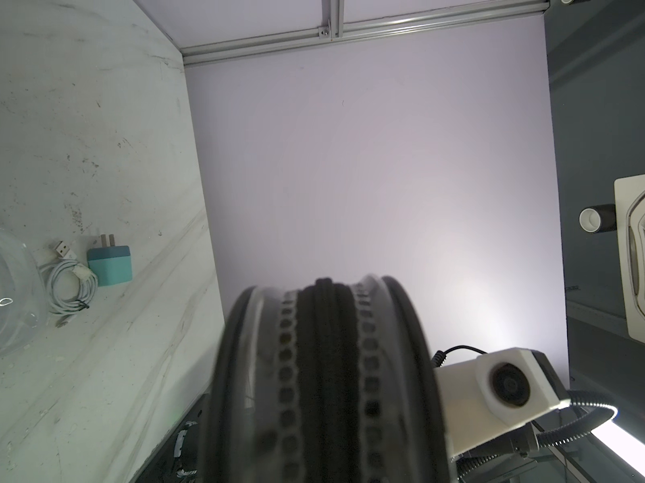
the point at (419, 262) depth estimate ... 74.8 cm
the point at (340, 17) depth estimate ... 62.5 cm
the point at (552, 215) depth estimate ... 71.3 cm
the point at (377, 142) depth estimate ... 72.7 cm
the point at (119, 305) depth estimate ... 40.2 cm
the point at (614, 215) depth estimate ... 155.8 cm
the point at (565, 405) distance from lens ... 15.1 cm
